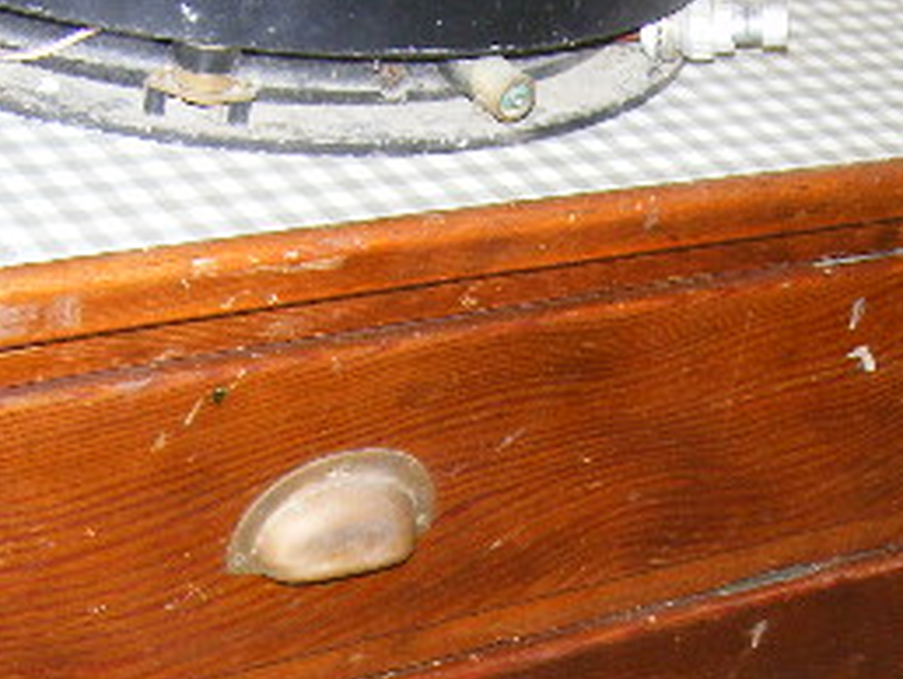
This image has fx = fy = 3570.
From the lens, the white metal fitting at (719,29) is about 1.56 m away.
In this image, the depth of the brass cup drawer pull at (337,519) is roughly 1.44 m.
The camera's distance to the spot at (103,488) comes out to 1.37 m.
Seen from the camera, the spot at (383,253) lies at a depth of 1.37 m.
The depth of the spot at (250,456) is 1.41 m.
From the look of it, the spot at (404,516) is 1.46 m from the camera.
